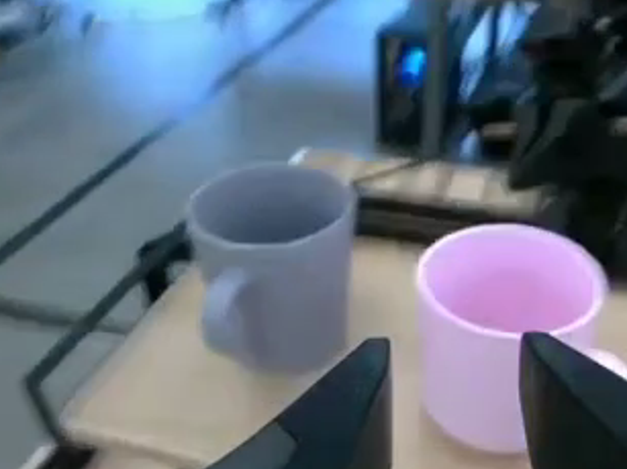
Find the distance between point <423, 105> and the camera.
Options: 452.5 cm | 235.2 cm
235.2 cm
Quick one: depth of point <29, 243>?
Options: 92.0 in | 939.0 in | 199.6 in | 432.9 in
92.0 in
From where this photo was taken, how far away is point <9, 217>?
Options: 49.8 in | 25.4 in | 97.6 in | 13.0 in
97.6 in
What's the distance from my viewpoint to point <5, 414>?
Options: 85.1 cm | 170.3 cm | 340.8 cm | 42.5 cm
170.3 cm
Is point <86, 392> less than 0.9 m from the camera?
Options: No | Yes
Yes
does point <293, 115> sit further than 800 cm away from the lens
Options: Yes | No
No
